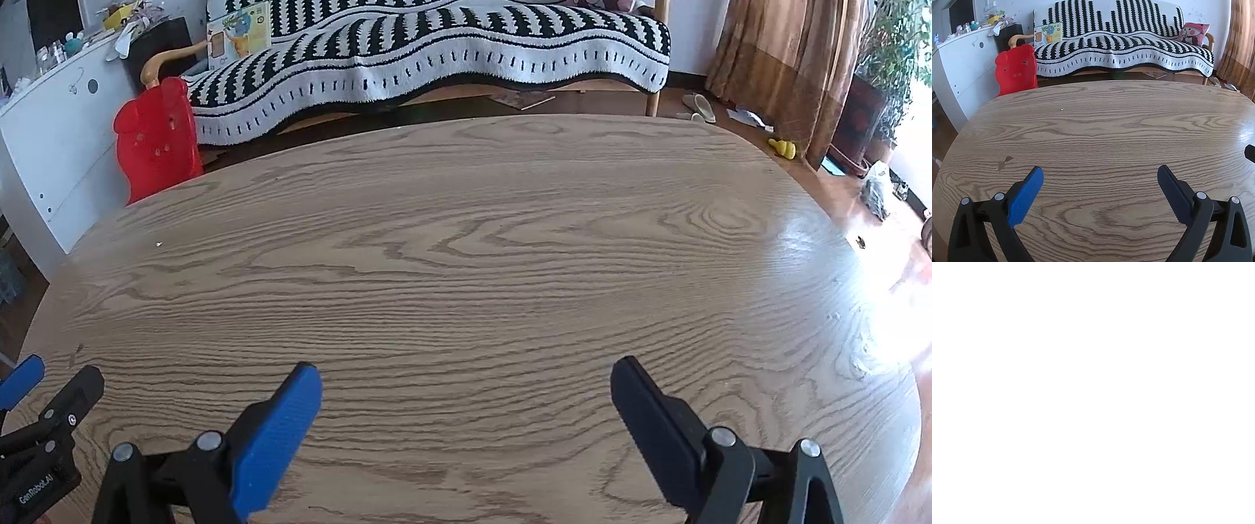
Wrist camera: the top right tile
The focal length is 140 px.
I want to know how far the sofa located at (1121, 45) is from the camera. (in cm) I'd estimate 76.1 centimeters.
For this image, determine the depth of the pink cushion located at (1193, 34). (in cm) About 73.2 centimeters from the camera.
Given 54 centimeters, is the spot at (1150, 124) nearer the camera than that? Yes.
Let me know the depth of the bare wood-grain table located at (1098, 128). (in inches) 10.5 inches.
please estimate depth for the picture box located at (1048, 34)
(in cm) Around 103.8 centimeters.
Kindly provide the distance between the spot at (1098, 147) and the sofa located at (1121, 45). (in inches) ~31.3 inches
